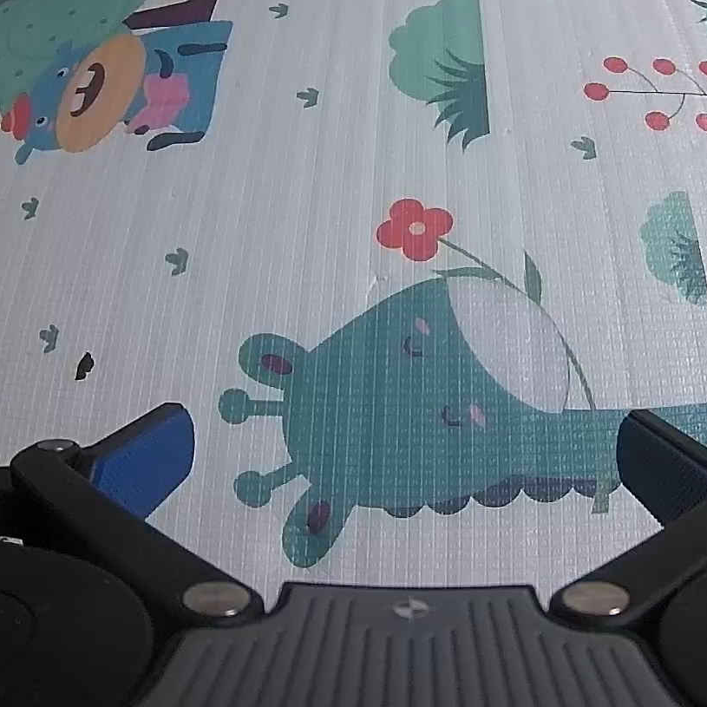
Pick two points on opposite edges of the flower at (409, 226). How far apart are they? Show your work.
Physical size ≈ 4.8 cm
Opposite edges: (387, 216), (440, 241)
Size in the image = √((440 - 387)² + (241 - 216)²) = 59 px
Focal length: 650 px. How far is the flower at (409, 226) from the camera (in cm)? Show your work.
Depth = focal length · physical size / size in the image = 650 · 4.8 / 59 = 52.9 cm
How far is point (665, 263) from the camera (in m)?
0.491
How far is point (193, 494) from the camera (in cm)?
42.6
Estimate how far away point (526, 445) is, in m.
0.432
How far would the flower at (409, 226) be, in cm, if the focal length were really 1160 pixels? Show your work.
Depth = focal length · physical size / size in the image = 1160 · 4.8 / 59 = 94.4 cm
